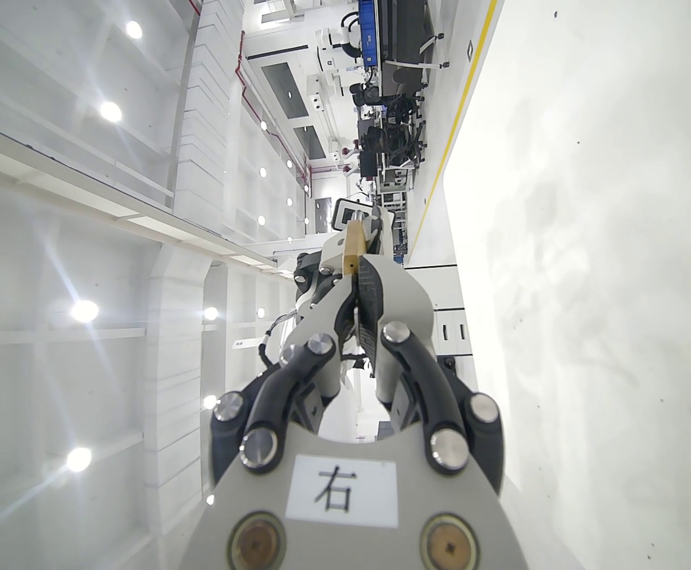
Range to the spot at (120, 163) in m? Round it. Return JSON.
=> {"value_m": 3.0}
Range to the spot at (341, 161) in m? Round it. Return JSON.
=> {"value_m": 6.4}
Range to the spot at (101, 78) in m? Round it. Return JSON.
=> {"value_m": 2.8}
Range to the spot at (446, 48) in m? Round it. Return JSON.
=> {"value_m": 2.5}
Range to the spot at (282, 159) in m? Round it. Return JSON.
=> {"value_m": 6.2}
